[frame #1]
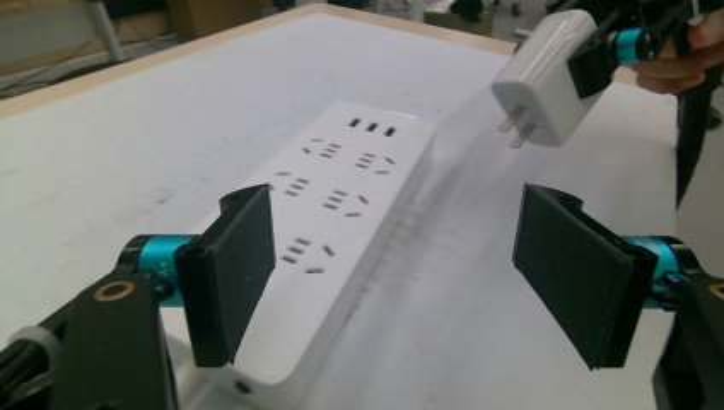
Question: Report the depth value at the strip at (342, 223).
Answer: about 197 millimeters

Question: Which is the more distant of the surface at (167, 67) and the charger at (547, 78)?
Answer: the surface at (167, 67)

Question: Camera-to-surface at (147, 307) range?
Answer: about 60 millimeters

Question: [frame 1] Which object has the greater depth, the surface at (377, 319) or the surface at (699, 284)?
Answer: the surface at (377, 319)

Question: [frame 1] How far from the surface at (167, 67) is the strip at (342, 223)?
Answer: about 344 millimeters

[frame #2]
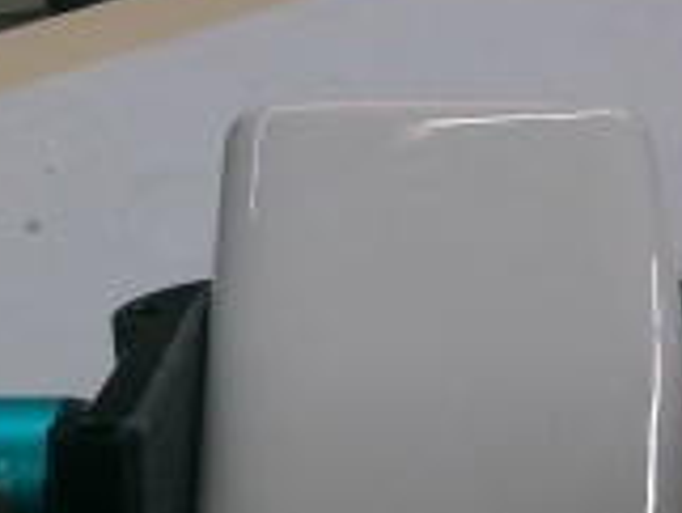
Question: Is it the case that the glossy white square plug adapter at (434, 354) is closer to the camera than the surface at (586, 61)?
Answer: yes

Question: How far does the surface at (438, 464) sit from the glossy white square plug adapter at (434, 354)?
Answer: about 11 millimeters

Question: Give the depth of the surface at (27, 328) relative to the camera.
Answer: about 284 millimeters

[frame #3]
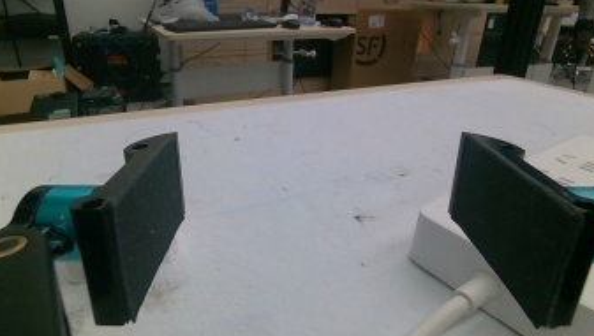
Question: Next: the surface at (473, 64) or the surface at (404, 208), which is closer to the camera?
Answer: the surface at (404, 208)

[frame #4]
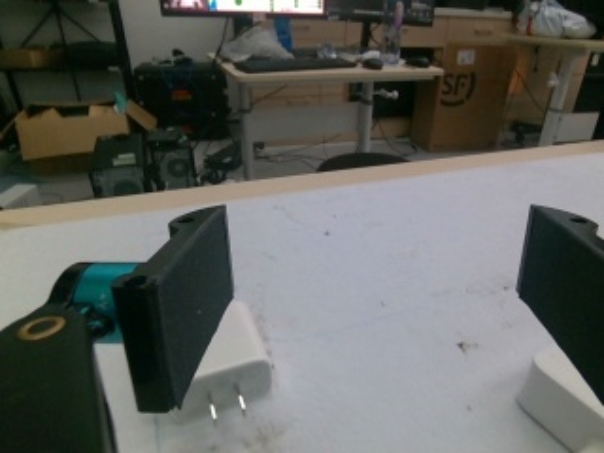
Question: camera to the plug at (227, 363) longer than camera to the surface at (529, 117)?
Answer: no

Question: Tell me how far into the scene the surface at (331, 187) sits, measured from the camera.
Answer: about 444 millimeters

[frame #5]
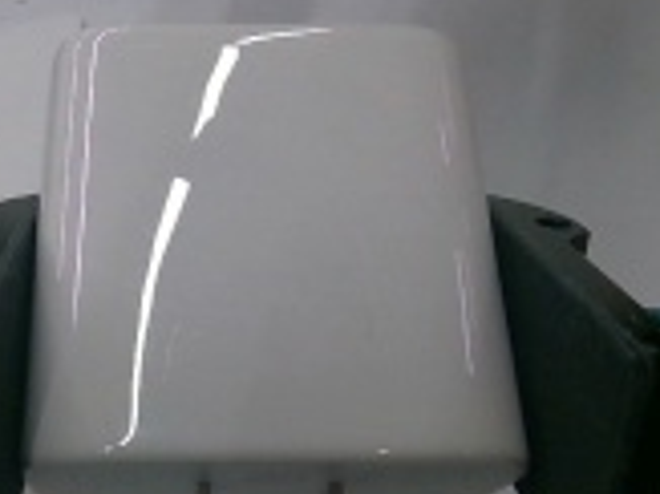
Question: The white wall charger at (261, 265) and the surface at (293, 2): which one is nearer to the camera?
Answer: the white wall charger at (261, 265)

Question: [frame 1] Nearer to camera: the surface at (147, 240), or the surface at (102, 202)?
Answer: the surface at (147, 240)

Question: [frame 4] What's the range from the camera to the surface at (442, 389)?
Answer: about 211 millimeters

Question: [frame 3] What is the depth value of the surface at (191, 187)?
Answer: about 269 millimeters

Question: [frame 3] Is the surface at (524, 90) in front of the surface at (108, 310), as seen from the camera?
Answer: no

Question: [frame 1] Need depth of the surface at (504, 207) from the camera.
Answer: about 255 millimeters

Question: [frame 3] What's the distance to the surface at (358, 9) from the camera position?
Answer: about 2581 millimeters

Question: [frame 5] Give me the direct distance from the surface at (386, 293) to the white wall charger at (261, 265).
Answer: about 11 millimeters

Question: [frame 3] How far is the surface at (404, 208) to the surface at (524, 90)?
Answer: about 439 millimeters

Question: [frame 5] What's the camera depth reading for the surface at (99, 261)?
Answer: about 76 millimeters

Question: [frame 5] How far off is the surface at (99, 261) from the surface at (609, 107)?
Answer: about 156 millimeters

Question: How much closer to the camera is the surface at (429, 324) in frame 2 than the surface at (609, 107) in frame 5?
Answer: 113 millimeters

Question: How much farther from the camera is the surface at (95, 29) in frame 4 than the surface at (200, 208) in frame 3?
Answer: 2398 millimeters

